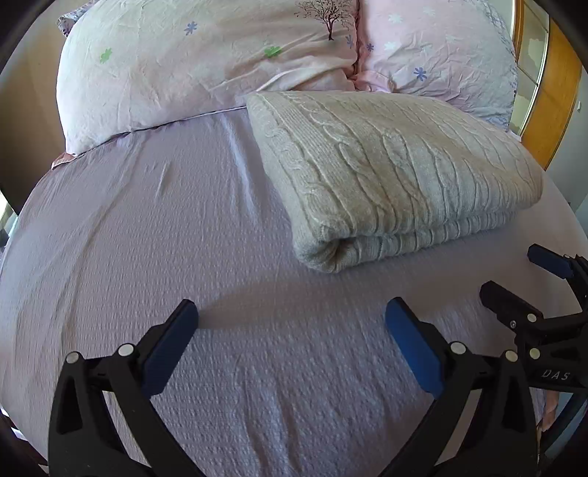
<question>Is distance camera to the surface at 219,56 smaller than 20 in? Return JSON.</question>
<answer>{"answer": true}</answer>
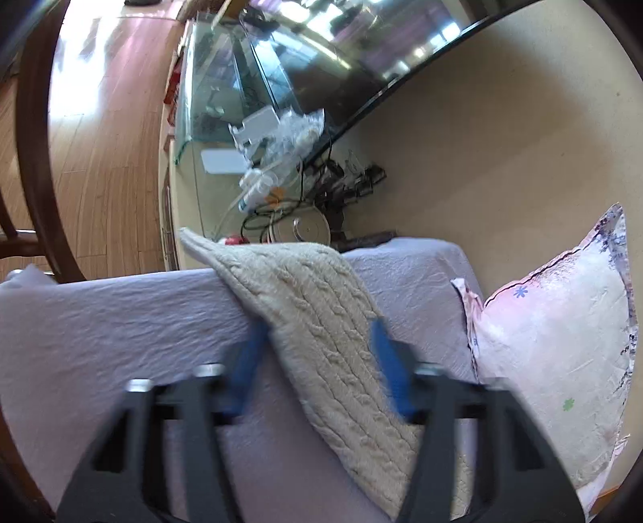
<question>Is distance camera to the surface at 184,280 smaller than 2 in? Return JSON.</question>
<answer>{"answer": false}</answer>
